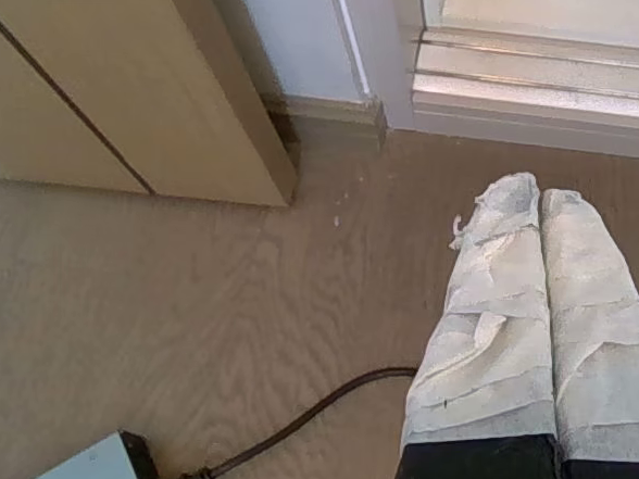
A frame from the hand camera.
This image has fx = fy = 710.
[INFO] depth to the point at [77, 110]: 68.2 cm
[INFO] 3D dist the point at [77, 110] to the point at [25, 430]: 32.7 cm
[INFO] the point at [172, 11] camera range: 51.3 cm
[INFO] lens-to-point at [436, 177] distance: 80.0 cm
